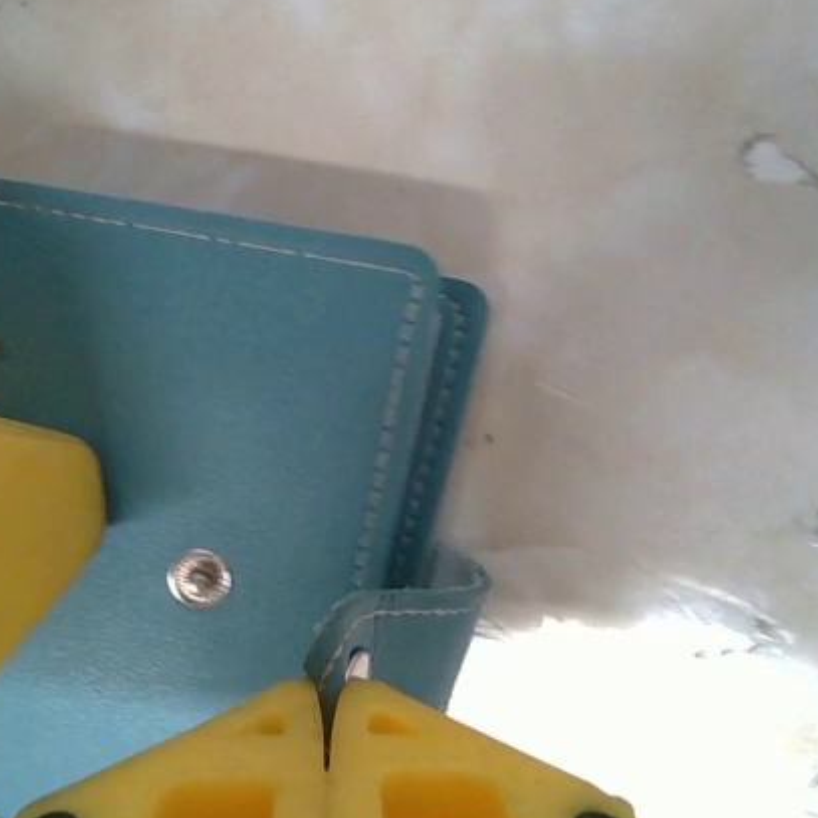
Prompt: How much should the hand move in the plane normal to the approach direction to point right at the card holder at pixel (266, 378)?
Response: left 9 mm, then up 31 mm

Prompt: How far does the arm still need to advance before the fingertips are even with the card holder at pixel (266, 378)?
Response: 33 mm

